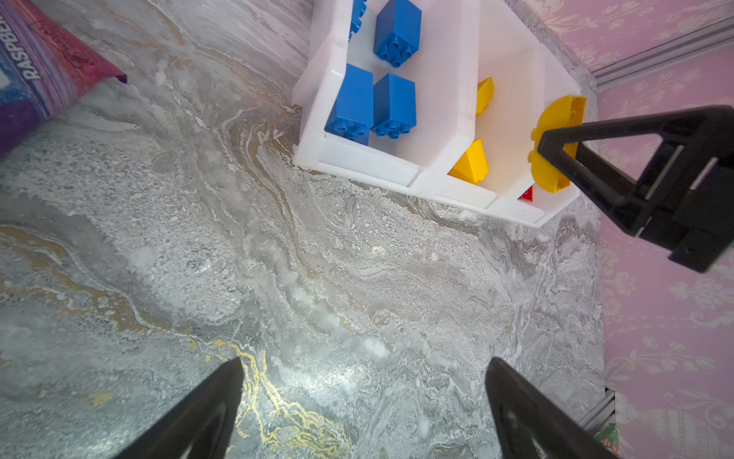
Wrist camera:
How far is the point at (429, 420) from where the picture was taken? It's 284 millimetres away.
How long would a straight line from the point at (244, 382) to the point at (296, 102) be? It's about 201 millimetres.
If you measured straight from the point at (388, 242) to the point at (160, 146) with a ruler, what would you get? About 193 millimetres.
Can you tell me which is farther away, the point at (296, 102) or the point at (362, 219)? The point at (362, 219).
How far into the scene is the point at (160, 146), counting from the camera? Its depth is about 163 millimetres.
